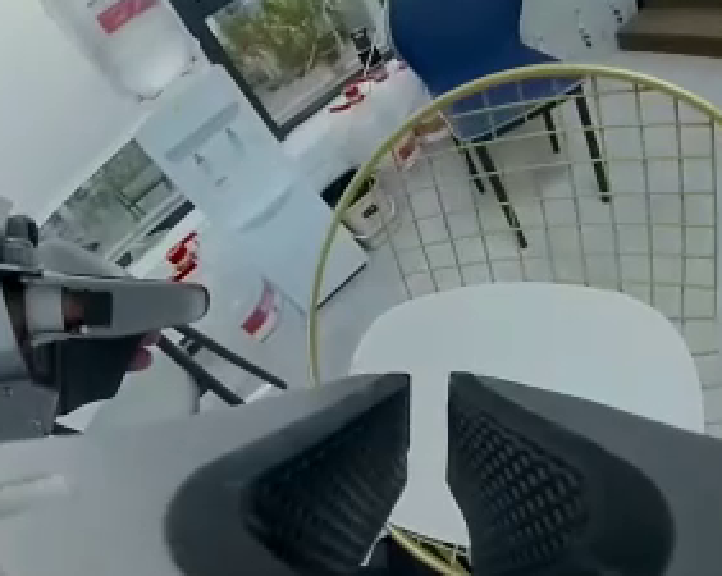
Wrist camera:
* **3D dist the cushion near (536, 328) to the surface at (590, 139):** 74 centimeters.
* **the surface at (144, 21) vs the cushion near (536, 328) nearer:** The cushion near (536, 328).
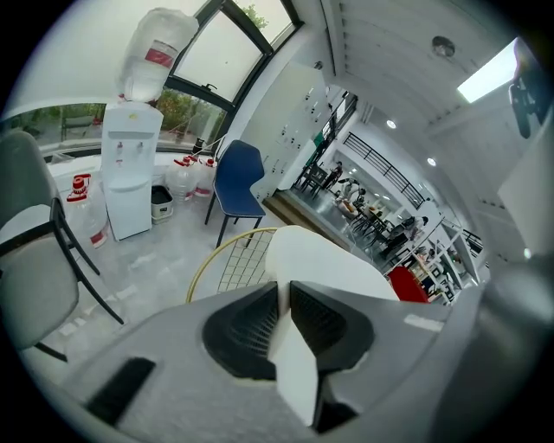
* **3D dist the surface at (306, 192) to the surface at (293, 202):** 112 centimeters.
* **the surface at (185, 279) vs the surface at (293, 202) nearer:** The surface at (185, 279).
